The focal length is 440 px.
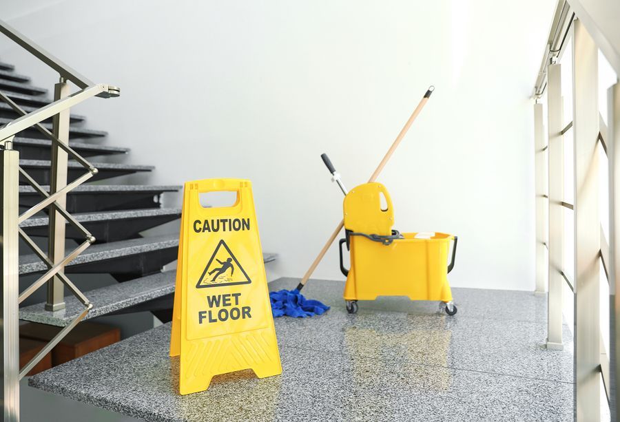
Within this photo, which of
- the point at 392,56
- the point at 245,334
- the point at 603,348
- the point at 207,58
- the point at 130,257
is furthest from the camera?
the point at 207,58

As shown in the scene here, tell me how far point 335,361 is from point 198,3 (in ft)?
9.28

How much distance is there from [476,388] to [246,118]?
93.3 inches

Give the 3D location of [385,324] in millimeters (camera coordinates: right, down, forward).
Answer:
(330, 497, 1941)

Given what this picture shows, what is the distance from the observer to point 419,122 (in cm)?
269

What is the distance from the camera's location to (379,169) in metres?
2.23

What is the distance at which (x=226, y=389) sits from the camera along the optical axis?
133 centimetres

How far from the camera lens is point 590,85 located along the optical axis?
92 cm

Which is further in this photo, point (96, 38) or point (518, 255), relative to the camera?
point (96, 38)

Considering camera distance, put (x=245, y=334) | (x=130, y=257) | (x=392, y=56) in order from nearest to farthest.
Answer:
(x=245, y=334) < (x=130, y=257) < (x=392, y=56)

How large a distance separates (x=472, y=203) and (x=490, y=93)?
2.10ft

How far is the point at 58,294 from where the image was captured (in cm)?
165

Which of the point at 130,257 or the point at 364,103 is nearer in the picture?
the point at 130,257

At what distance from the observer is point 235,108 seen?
317 cm

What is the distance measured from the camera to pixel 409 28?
2.70 meters

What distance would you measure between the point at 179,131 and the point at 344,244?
5.04ft

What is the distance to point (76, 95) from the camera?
4.42 feet

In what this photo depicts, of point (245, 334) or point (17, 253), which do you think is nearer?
point (17, 253)

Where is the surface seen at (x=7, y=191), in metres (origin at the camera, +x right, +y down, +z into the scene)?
(-0.72, -0.05, 1.06)

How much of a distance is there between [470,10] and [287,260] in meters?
1.91

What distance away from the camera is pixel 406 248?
6.69 ft

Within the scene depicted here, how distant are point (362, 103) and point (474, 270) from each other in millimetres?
1237

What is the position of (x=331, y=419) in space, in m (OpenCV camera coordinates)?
(0.06, 0.53, 1.13)
